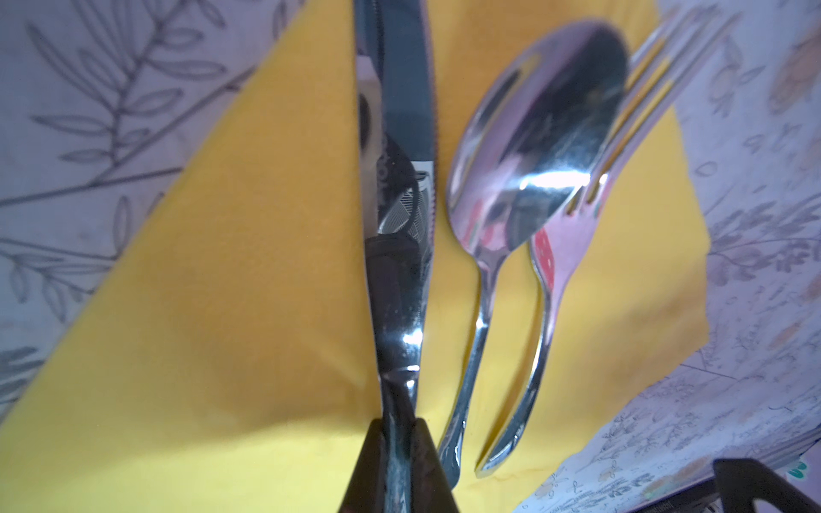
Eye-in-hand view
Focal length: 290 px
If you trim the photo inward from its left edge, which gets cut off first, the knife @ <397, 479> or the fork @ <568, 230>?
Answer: the knife
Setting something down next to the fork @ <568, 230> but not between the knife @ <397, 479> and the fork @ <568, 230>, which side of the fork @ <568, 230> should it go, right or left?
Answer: right
